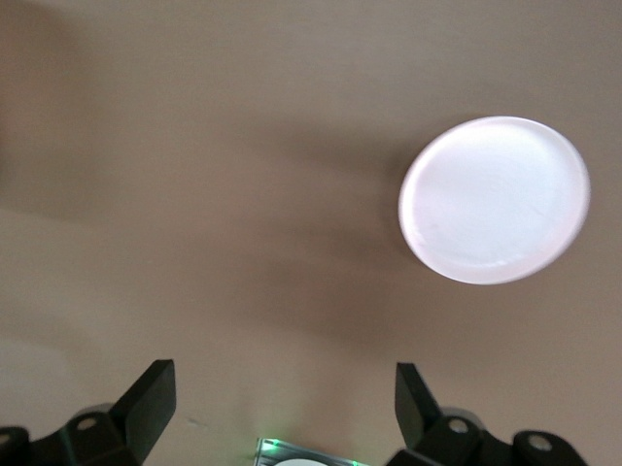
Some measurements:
<question>wrist cam says up or down from the tool axis for the plate at pixel (x=496, y=193)?</question>
<answer>Up.</answer>
<question>Compared with the jaws, is the plate at pixel (x=496, y=193) on the left or the right?</question>
<answer>Right.</answer>
<question>How far does the hand have to reach forward to get level with the plate at pixel (x=496, y=193)?</question>
<answer>Around 25.2 cm.</answer>
